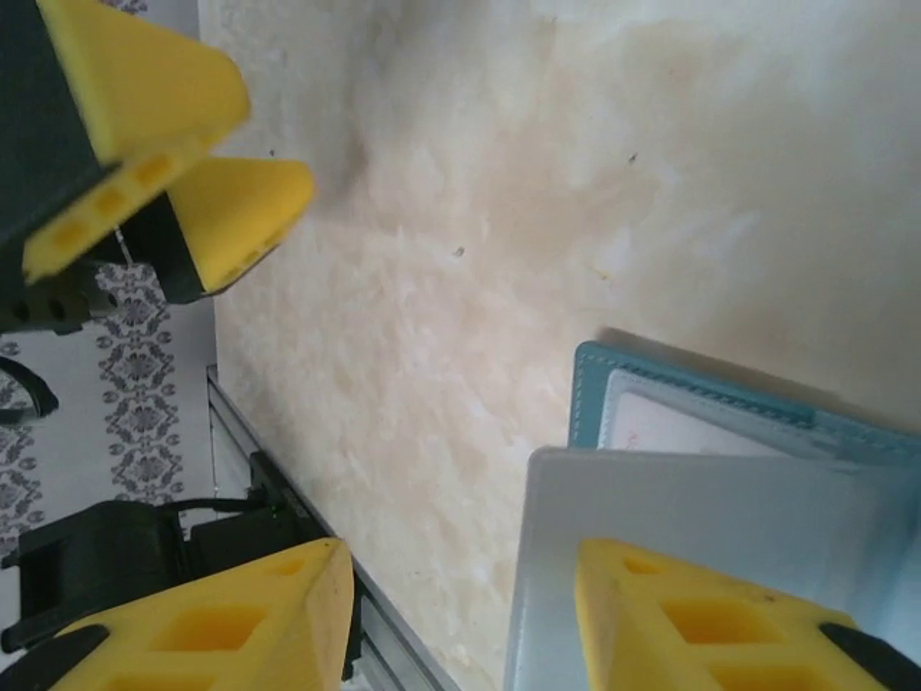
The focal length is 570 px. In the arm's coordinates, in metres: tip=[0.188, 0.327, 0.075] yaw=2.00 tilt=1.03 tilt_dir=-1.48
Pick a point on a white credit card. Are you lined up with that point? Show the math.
White credit card: pixel (648, 425)
Spot straight below the gripper: (548, 536)
Error right in the picture ≈ -0.010 m (measured parallel to the ground, though from here the point appears right of the landing spot)
Error up in the picture ≈ 0.012 m
Picture right, in the arm's axes = (cos(yaw), sin(yaw)) = (cos(2.00), sin(2.00)) = (-0.416, 0.909)
Picture up, in the arm's axes = (-sin(yaw), cos(yaw)) = (-0.909, -0.416)
Move = error right * picture right + error up * picture up = -0.010 * (-0.416, 0.909) + 0.012 * (-0.909, -0.416) = (-0.007, -0.014) m
New position = tip + move = (0.188, 0.327) + (-0.007, -0.014) = (0.181, 0.313) m
Distance to move = sqrt((-0.007)^2 + (-0.014)^2) = 0.016 m
Lined up (within 0.02 m)? 0.016 < 0.02, so yes
